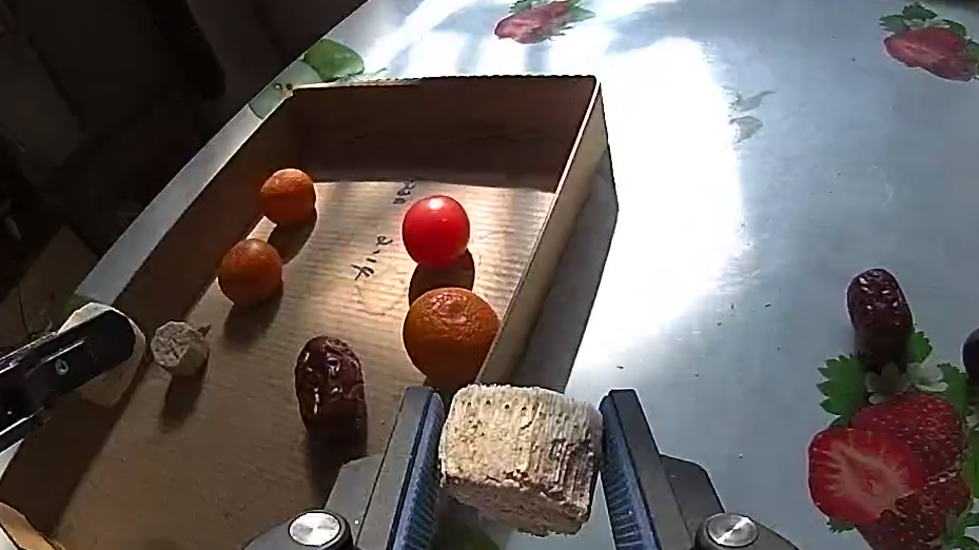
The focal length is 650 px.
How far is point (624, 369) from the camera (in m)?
0.228
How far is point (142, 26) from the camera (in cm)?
166.9
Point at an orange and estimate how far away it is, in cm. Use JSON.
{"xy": [450, 326], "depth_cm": 22.3}
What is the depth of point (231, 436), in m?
0.248
